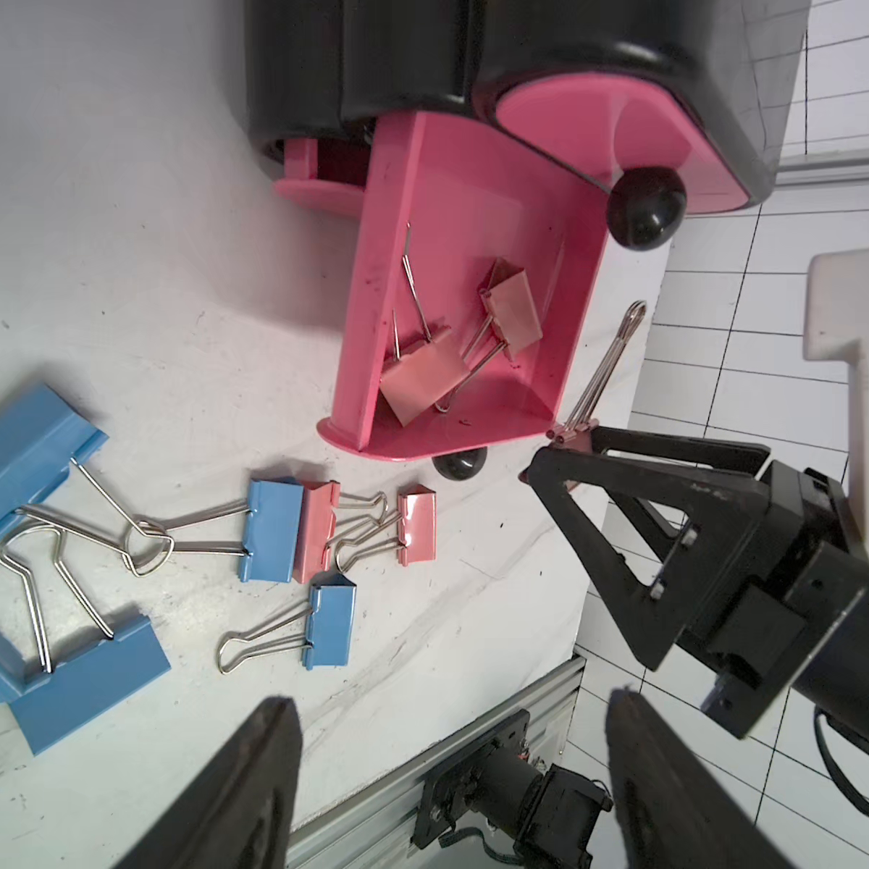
[request] To be at the small blue clip at pixel x=6, y=466, must the pink clip at pixel x=417, y=499 go farther from the camera or closer to it?
[reply] Closer.
[request] Judging by the image, which way, down or up, should the small blue clip at pixel x=6, y=466 go to reach the black knob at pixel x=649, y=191?
[reply] Up.
[request] Camera-relative depth: does the pink clip at pixel x=417, y=499 move closer or farther to get to the black knob?
[reply] Closer.
[request] left or right: gripper position relative to the small blue clip at pixel x=6, y=466 in the image?
[reply] Right.
[request] To head to the pink clip at pixel x=417, y=499, should the black knob move down or up in the image?
[reply] Down.
[request] To put the black knob where the small blue clip at pixel x=6, y=466 is, should it go right or left in the photo?
[reply] Left.
[request] With the pink clip at pixel x=417, y=499 as the goal, is the required motion of the small blue clip at pixel x=6, y=466 to the left or to the right in the image?
[reply] Right.
